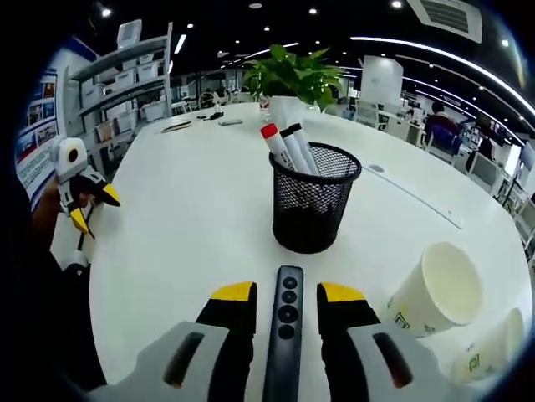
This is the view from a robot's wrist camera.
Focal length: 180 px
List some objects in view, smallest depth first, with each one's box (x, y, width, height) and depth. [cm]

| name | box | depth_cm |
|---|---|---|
| whiteboard marker | [261, 123, 36, 48] | 13.9 |
| black mesh pen holder | [269, 142, 93, 112] | 15.4 |
| whiteboard marker | [280, 129, 31, 45] | 16.8 |
| whiteboard marker | [288, 123, 32, 53] | 17.7 |
| green potted plant | [244, 44, 96, 86] | 47.0 |
| white storage bin | [142, 100, 24, 22] | 160.5 |

